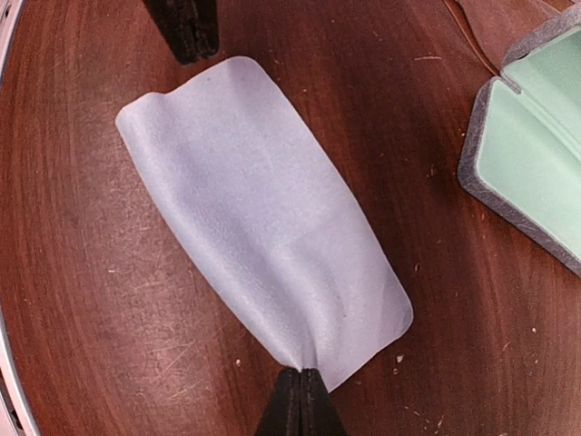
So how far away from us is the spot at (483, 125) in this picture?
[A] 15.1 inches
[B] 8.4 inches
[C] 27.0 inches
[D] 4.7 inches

D

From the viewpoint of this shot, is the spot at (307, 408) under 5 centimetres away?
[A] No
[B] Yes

A

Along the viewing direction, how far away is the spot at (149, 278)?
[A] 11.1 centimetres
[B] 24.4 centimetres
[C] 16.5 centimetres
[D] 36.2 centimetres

A

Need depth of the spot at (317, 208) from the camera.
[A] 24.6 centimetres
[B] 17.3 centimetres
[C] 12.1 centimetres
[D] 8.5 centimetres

C

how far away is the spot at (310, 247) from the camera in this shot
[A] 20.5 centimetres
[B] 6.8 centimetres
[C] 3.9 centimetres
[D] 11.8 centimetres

D

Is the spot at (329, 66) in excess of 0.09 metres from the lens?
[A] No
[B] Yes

B

